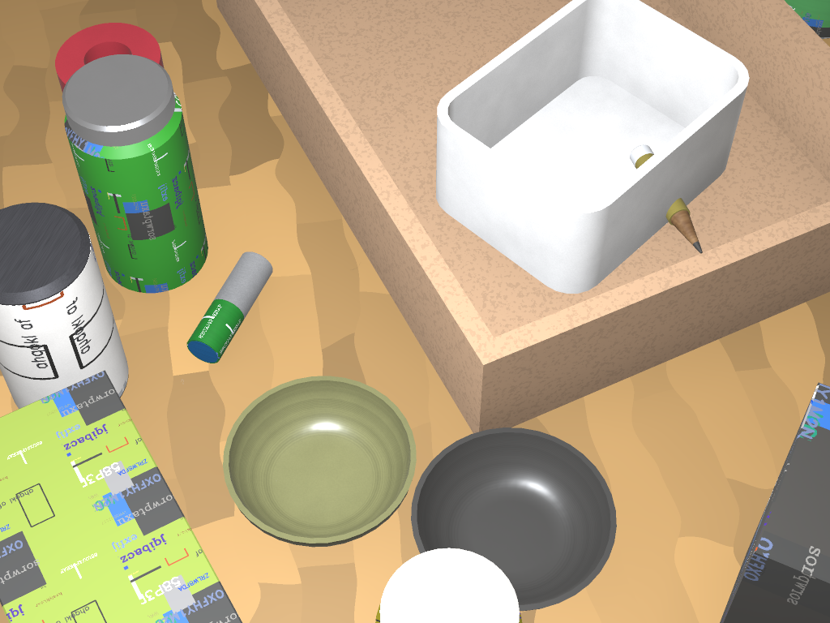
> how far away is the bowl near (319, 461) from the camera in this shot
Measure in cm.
74.9
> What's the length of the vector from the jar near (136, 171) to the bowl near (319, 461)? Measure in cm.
18.4
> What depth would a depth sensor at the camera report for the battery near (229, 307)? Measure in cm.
79.1
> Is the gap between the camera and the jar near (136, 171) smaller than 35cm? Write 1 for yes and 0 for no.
0
